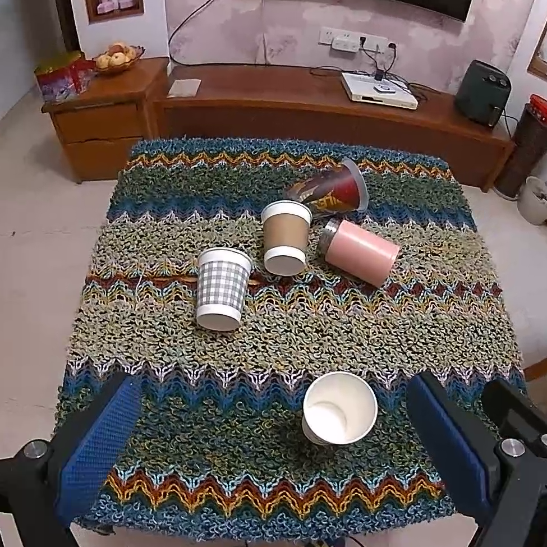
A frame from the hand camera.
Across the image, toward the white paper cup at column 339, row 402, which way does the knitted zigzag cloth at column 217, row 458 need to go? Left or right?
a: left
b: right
b: right
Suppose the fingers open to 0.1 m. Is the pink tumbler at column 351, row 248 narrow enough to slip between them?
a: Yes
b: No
a: Yes
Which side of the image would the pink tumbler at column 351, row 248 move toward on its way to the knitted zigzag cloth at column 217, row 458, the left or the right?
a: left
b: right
a: left
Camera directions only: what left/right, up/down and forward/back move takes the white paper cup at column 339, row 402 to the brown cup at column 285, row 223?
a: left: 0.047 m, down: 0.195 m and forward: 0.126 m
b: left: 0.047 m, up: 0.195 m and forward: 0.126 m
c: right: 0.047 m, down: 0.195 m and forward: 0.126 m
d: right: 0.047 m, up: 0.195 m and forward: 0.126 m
b: left: 0.047 m, up: 0.195 m and forward: 0.126 m
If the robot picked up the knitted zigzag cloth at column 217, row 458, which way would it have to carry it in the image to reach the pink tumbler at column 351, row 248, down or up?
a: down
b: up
b: up
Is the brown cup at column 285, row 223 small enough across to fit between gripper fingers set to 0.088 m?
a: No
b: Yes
b: Yes
